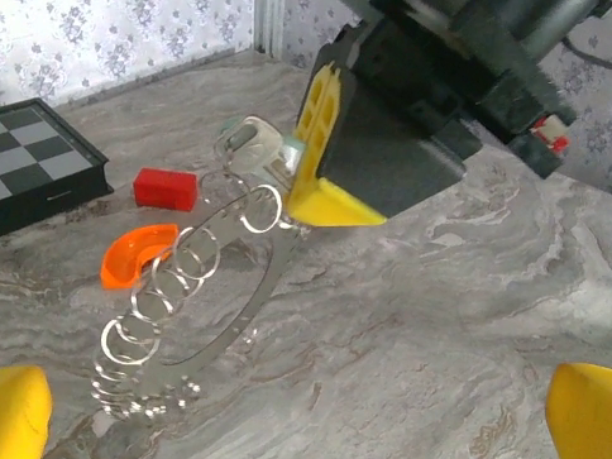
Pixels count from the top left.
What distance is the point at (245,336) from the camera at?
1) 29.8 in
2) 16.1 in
2
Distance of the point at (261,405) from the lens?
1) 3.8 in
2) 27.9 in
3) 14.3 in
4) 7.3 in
3
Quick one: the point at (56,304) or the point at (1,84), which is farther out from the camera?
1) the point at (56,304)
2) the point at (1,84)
2
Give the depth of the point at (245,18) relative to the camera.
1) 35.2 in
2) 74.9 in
1
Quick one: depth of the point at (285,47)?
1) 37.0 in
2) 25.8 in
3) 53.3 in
1
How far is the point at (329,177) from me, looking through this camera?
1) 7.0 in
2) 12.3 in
1
